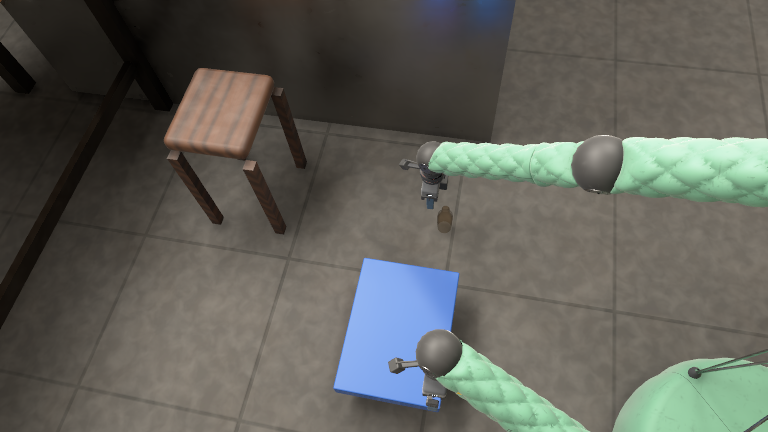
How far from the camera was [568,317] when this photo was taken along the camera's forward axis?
1631 mm

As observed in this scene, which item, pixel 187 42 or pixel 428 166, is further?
pixel 187 42

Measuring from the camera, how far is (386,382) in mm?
1446

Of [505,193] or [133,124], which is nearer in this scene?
[505,193]

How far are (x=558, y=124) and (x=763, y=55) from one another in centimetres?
83.8

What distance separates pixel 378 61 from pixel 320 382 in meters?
0.969

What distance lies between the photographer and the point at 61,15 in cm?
180.9

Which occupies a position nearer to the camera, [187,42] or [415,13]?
[415,13]

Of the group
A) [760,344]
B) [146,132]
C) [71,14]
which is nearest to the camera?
[760,344]

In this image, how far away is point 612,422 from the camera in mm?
1487

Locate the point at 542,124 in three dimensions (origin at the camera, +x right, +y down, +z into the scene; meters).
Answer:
(0.561, -0.324, 1.970)

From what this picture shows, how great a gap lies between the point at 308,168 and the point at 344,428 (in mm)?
870

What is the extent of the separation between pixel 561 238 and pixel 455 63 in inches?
25.05

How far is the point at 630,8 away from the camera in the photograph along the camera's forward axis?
2217 millimetres

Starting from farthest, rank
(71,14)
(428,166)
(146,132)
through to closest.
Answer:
(146,132) → (71,14) → (428,166)

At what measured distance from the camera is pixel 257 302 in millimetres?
1713

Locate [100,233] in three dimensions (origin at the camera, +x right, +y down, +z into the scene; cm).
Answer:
(-95.0, 5.9, 186.5)

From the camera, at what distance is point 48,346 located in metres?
1.686

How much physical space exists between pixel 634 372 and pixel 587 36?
4.230 feet

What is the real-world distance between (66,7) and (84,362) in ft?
3.645

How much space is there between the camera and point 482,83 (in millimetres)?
1700

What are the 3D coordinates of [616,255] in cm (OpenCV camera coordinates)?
(71.6, 12.2, 171.5)

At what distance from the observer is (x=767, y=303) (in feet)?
5.299
